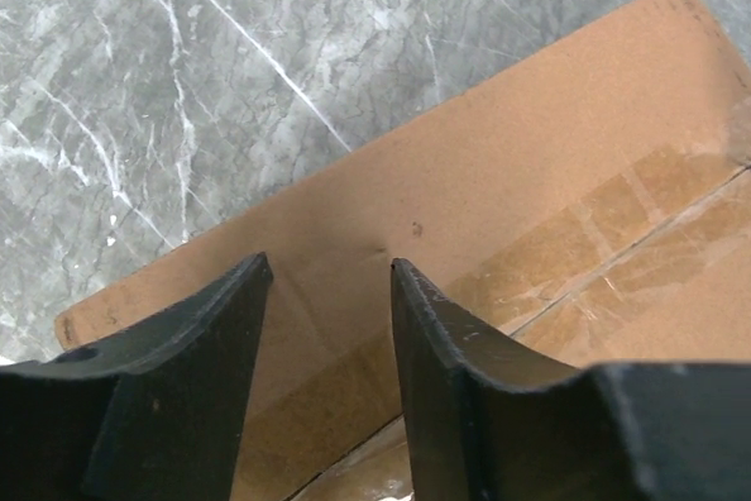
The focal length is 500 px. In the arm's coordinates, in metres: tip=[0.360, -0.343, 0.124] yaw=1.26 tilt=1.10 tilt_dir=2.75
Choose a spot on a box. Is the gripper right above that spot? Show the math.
Box: pixel (569, 196)
Where the gripper would land: (322, 270)
Gap right in the image ≈ 0.089 m
Gap up in the image ≈ 0.028 m
Image right, in the arm's axes = (cos(yaw), sin(yaw)) = (cos(1.26), sin(1.26)) = (0.306, 0.952)
Image up, in the arm's axes = (-sin(yaw), cos(yaw)) = (-0.952, 0.306)
Move = gap right × image right + gap up × image up = 0.089 × (0.306, 0.952) + 0.028 × (-0.952, 0.306) = (0.001, 0.093) m
Target = tip + move = (0.360, -0.343) + (0.001, 0.093) = (0.361, -0.250) m
Length of the move = √(0.001² + 0.093²) = 0.093 m
Lined up (within 0.02 m)? 0.093 ≥ 0.02, so no
